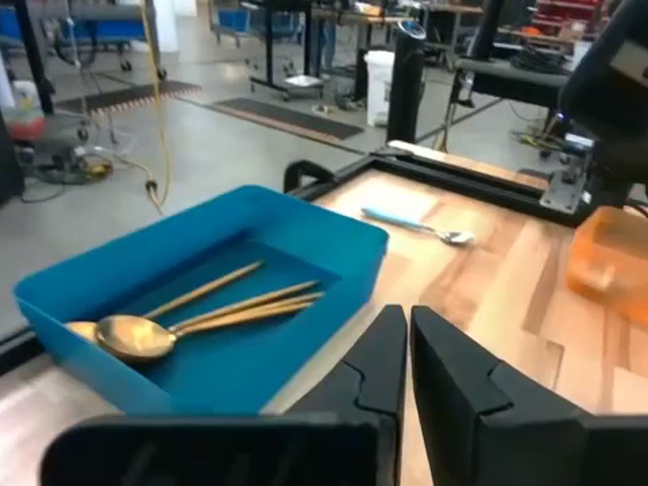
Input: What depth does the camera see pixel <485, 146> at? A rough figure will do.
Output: 353cm or so.
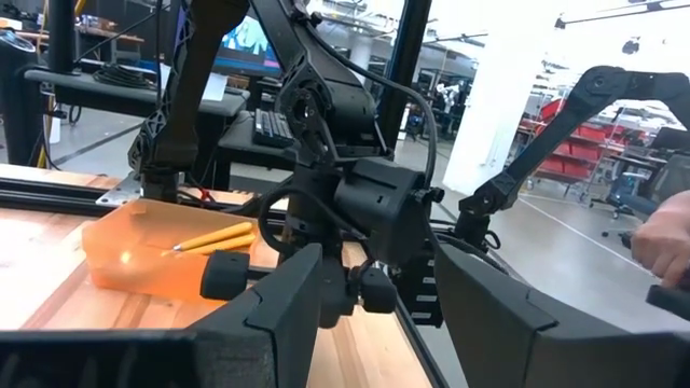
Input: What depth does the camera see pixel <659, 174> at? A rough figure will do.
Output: 400cm or so.
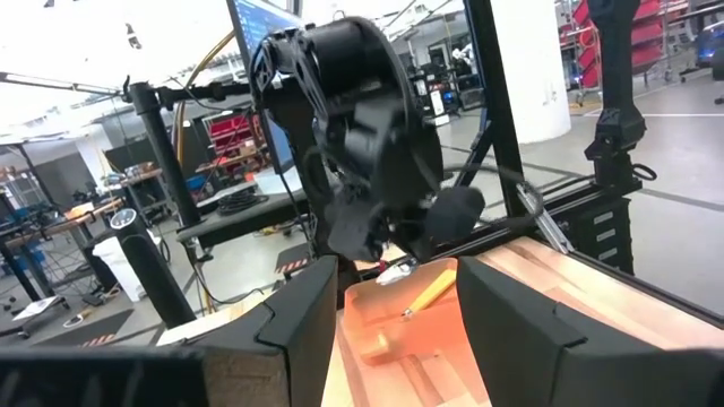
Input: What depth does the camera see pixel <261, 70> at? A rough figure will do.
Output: 49cm or so.
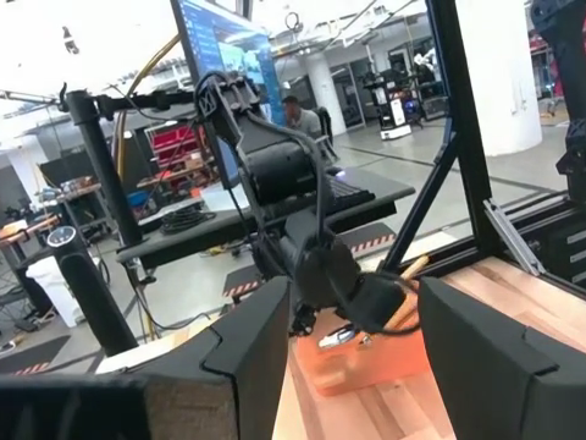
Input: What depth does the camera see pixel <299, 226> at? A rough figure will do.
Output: 37cm or so.
